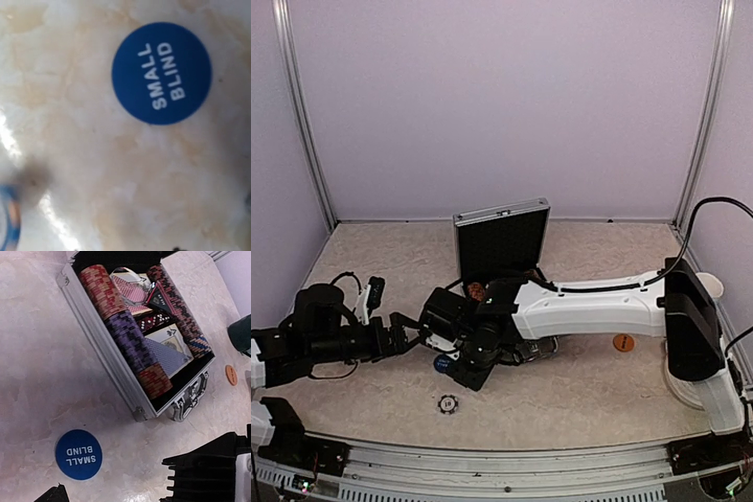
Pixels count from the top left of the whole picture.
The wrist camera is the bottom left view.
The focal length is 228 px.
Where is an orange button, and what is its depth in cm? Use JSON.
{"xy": [230, 374], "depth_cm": 49.6}
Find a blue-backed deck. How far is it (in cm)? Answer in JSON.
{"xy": [167, 355], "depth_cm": 30.7}
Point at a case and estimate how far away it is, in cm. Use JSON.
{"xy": [97, 340], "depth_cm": 24.3}
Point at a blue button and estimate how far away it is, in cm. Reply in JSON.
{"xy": [79, 454], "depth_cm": 19.9}
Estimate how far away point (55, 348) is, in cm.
21.7
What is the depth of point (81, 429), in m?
0.21
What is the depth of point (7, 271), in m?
0.19
